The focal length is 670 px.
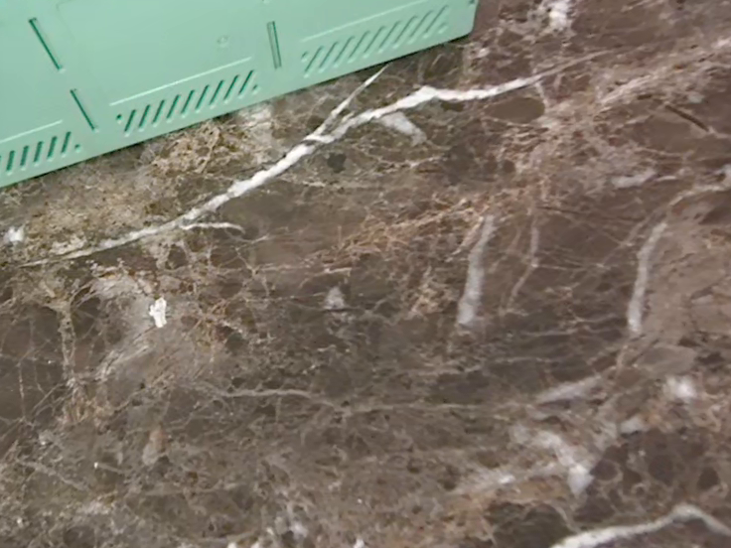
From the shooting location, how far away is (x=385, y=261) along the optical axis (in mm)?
258

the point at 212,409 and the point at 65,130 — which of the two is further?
the point at 65,130

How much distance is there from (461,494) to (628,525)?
0.048 m

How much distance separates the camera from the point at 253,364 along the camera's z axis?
24.2cm

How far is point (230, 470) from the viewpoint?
227 millimetres

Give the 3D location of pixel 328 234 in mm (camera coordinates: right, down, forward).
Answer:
(-16, -14, 261)

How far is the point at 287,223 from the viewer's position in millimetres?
263

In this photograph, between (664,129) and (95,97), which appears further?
(664,129)

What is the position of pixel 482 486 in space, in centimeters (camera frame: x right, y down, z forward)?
(3.4, 6.3, 22.8)

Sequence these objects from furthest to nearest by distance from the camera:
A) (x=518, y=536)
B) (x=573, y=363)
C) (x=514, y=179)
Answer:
1. (x=514, y=179)
2. (x=573, y=363)
3. (x=518, y=536)

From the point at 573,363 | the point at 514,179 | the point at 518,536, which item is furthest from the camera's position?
the point at 514,179

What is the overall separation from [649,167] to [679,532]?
118 mm

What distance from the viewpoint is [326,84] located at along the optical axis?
0.289 m

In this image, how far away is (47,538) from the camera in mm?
217

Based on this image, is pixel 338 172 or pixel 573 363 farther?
pixel 338 172

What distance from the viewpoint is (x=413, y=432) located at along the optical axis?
0.234 m

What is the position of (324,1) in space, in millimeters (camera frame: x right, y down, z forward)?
(-17, -95, 251)

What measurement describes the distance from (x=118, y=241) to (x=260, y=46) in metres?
0.093

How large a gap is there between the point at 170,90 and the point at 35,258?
8.7 cm

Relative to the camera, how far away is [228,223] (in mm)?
264

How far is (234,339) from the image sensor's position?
245 millimetres

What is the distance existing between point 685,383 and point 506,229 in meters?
0.072
